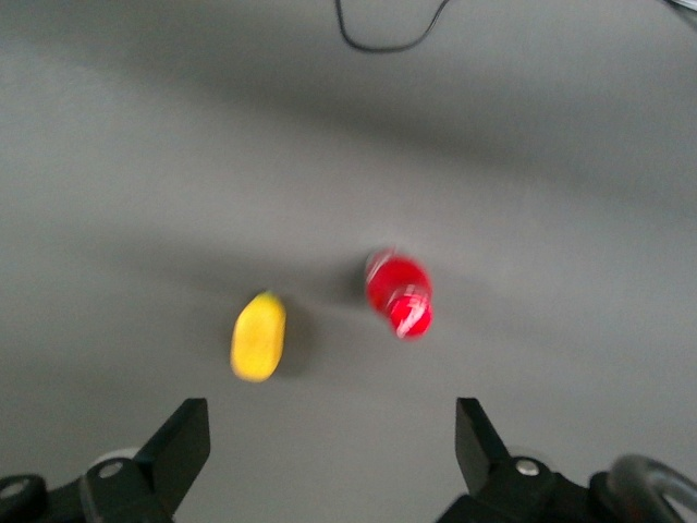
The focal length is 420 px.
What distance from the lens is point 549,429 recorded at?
468 millimetres

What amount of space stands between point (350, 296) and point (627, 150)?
324 millimetres

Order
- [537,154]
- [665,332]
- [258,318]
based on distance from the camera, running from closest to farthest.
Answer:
[258,318] → [537,154] → [665,332]

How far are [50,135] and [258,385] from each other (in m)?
0.329

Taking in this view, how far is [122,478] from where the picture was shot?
3.64 inches

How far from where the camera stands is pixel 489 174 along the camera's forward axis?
1.406ft

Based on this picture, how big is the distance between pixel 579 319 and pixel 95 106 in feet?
1.794

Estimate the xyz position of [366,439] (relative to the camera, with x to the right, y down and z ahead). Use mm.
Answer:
(14, 197, 465)

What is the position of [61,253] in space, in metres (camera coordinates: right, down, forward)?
(-0.301, -0.009, 0.429)

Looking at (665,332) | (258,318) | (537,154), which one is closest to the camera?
(258,318)

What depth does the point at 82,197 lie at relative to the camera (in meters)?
0.422

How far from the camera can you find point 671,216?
439 millimetres

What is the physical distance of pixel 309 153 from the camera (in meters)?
0.422

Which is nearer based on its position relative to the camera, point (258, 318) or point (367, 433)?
point (258, 318)

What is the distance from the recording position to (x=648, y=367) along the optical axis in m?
0.461

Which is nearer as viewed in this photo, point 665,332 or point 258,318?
point 258,318

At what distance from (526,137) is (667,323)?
25.7cm

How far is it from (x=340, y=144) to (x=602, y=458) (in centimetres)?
45.7

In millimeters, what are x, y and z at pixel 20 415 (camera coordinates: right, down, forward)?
(-362, 167, 452)

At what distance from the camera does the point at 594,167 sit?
430mm

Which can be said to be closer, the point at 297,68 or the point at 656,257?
the point at 297,68

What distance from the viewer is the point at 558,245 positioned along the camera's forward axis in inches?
17.32

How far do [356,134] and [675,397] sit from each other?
0.457 metres
